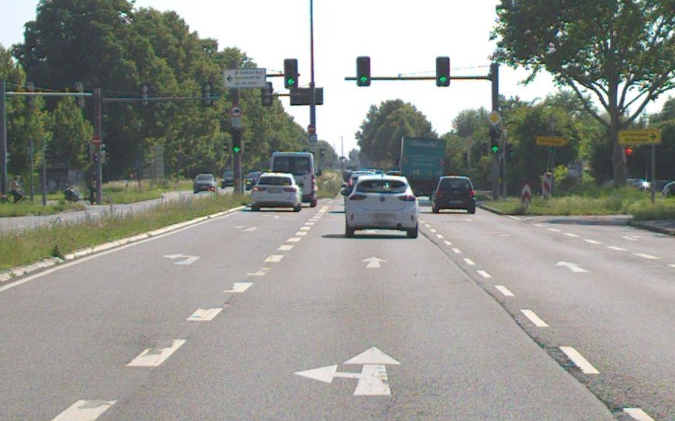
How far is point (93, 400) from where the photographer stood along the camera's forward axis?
57.3ft

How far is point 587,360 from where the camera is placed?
21.1 meters

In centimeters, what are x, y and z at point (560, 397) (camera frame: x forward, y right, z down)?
(1777, 152, 127)

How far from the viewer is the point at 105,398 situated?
57.4 feet

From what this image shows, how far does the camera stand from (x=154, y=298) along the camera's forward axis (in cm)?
2898

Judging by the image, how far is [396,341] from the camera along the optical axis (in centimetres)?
2284

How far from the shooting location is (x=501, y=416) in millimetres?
16550

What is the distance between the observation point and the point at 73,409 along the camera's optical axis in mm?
16797

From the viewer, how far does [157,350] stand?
2165 cm

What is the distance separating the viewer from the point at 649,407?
1710cm
